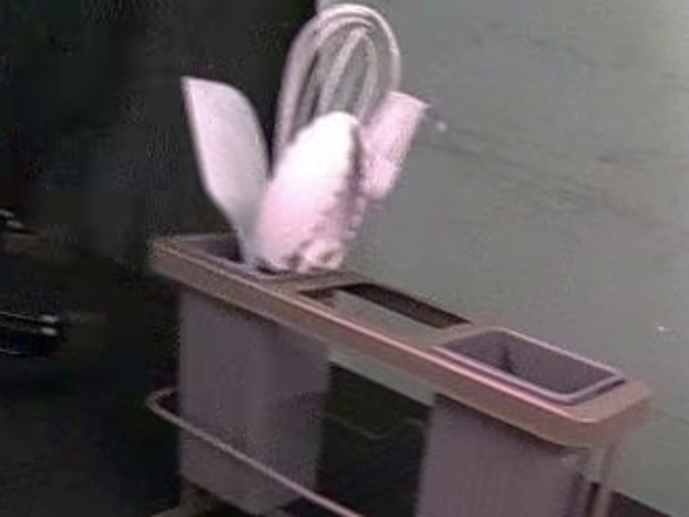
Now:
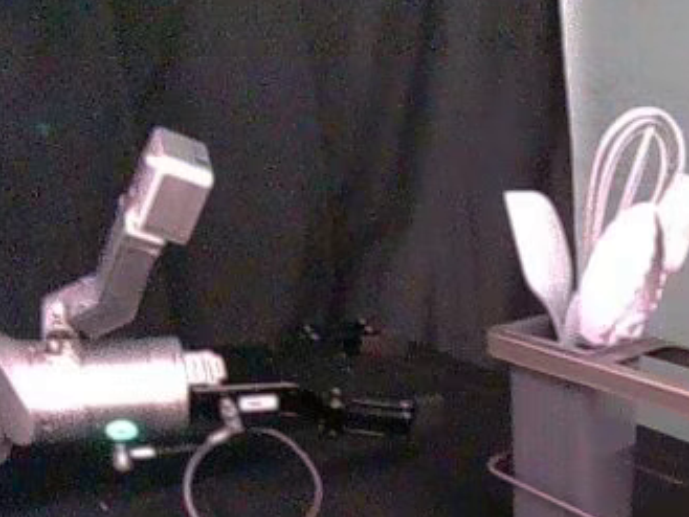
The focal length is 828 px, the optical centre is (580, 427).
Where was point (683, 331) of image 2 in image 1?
[425, 283]
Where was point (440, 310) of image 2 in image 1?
[149, 226]
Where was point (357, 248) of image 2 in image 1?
[41, 136]
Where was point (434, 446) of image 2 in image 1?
[107, 377]
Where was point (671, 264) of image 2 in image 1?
[372, 189]
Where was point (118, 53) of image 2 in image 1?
out of view
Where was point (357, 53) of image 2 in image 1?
out of view
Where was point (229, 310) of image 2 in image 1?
out of view
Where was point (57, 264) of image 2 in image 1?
out of view
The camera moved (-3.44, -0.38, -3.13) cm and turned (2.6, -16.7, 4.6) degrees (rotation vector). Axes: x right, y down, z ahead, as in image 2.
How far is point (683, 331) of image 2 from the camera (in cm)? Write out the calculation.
Match in image 1: (425, 283)
Lens distortion: small
Corrected for the turn = (425, 283) rotated by (-2.6, 16.7, -4.6) degrees = (659, 326)
Disparity in x = 659 − 683 = -24 px
Pixels from centre = 659 − 580 = 79 px
Depth = (focal length × move right − pixels from centre × move ahead) / disparity = (828 × (-3.44) − 79 × (-3.13)) / (-24) = (-2848.32 − (-247.27)) / (-24) = -2601.05 / (-24) = 108.4 cm
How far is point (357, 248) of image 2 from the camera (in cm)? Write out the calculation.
Match in image 1: (41, 136)
Lens distortion: too large to triangulate
Estimated depth ≈ 101.9 cm
